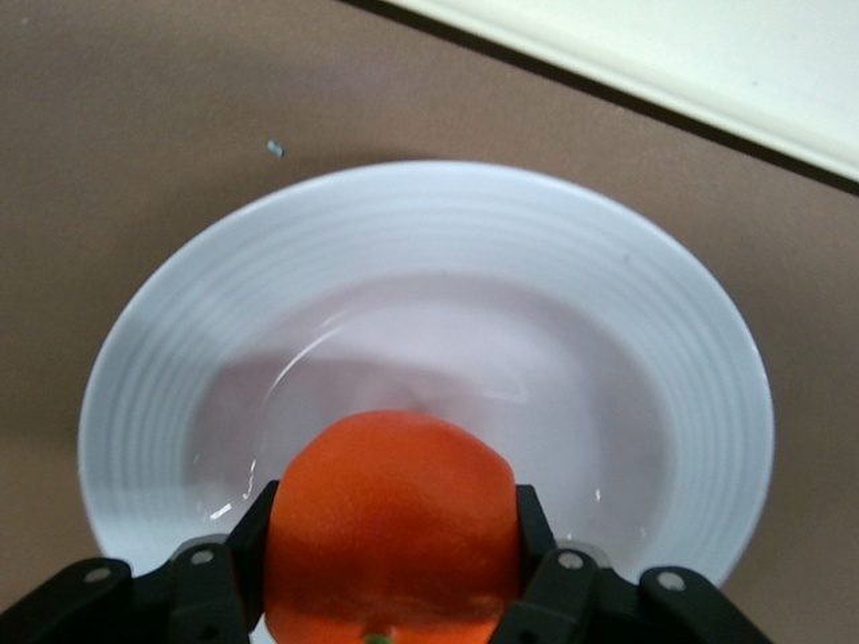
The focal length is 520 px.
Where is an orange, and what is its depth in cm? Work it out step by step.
Location: (392, 546)
Edge pixels: (270, 526), (517, 526)
Apparent size = 517 - 270 = 247 px
Actual size ~ 5.9 cm
Distance = focal length * actual size / apparent size = 520 * 5.9 / 247 = 12.4 cm
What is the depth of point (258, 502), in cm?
14.2
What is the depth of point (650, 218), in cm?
16.3
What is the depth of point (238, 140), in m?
0.15
